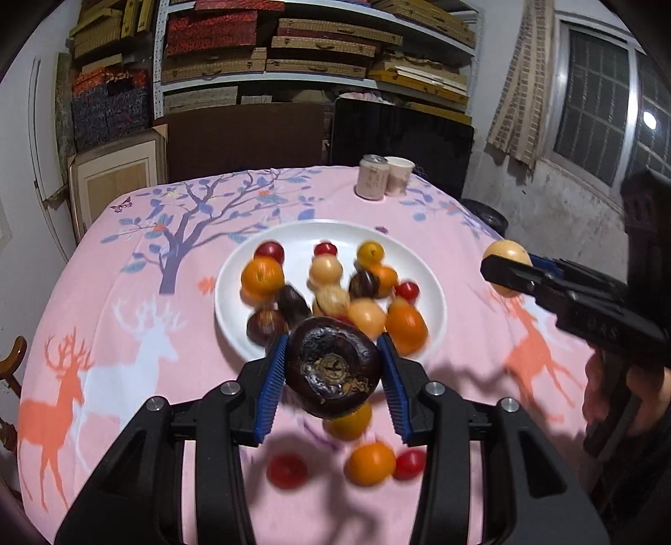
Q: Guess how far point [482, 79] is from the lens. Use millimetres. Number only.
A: 1170
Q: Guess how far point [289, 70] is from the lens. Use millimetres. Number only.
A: 967
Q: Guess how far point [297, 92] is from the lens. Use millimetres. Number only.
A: 1126
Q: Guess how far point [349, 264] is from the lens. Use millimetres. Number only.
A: 349
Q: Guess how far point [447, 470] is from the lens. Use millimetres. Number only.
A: 42
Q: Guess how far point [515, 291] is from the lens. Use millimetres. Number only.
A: 142
